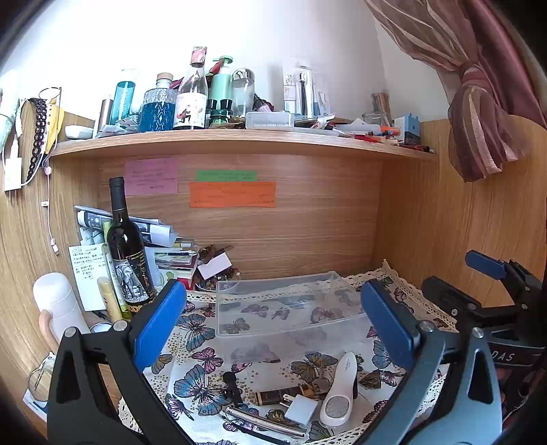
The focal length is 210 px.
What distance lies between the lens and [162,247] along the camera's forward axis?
40.0 centimetres

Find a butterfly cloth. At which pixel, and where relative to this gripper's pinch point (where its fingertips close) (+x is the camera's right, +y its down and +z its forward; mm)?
[202, 346], offset (-124, 181, 172)

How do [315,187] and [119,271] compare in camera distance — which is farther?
[315,187]

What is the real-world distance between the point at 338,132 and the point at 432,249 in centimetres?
33.7

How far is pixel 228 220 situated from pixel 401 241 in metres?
0.450

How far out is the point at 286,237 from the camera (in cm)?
54.6

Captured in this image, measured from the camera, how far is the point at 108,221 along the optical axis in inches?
12.01

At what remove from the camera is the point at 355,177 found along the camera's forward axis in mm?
544

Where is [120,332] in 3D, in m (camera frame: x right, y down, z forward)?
(-0.060, 0.043, 0.057)

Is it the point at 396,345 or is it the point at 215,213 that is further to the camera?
the point at 215,213

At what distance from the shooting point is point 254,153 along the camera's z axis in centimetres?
47.1

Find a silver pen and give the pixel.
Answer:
[263, 421]

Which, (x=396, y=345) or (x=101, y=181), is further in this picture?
(x=101, y=181)

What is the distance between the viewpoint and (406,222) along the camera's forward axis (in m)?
0.461

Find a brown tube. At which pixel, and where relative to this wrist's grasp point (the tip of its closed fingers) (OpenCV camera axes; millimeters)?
(277, 397), offset (5, 200, 77)

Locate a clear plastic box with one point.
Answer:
[284, 305]

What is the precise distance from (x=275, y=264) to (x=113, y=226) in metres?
0.403

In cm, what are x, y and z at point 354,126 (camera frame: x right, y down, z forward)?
(15.2, -17.9, 34.8)

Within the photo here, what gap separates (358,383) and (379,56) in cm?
88.1

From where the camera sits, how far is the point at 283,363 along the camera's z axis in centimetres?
27.9

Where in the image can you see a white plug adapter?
(301,409)

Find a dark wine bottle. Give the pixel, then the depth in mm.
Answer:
(128,260), 286 mm

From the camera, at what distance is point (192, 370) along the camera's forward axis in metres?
0.246
